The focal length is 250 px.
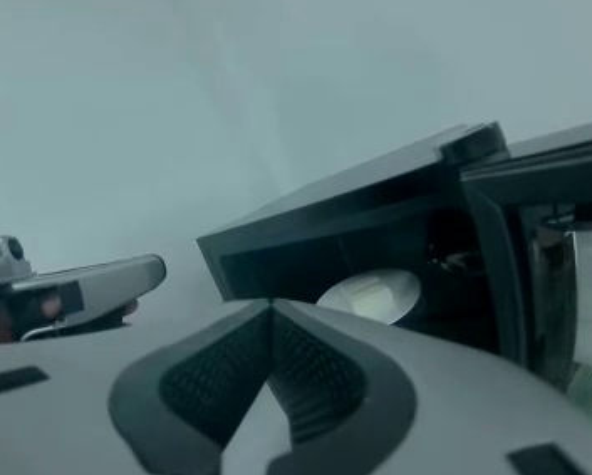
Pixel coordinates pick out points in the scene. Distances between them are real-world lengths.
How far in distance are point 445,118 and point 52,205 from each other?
980mm

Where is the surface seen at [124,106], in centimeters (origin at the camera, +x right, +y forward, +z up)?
(-52.2, 59.9, 37.5)

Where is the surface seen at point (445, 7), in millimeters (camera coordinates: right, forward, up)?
(371, 396, 515)

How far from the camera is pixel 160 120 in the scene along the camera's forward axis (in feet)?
2.25

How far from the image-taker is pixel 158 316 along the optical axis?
628 mm

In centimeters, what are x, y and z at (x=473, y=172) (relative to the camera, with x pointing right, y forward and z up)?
(8.7, 10.7, 2.8)

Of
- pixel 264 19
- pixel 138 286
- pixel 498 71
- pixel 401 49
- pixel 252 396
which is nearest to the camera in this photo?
pixel 252 396

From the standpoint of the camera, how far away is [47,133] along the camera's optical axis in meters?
0.44

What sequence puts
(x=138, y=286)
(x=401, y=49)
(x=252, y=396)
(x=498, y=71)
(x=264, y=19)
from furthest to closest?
1. (x=264, y=19)
2. (x=401, y=49)
3. (x=498, y=71)
4. (x=138, y=286)
5. (x=252, y=396)

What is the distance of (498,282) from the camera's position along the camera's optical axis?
0.387 ft

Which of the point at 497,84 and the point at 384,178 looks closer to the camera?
the point at 384,178

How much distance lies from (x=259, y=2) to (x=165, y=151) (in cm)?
59.1

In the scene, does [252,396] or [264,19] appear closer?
[252,396]

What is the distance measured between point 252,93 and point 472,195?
33.00 inches

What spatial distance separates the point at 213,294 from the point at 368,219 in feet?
2.16

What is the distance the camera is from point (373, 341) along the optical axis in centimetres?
8.2

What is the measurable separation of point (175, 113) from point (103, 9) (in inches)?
19.67

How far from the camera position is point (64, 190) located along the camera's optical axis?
47.9 cm

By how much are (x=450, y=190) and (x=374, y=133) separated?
53.6 centimetres

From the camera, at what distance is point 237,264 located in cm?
37.9

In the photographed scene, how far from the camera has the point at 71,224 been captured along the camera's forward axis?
0.49m

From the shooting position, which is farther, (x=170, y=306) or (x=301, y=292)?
(x=170, y=306)

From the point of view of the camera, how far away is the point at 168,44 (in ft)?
2.34
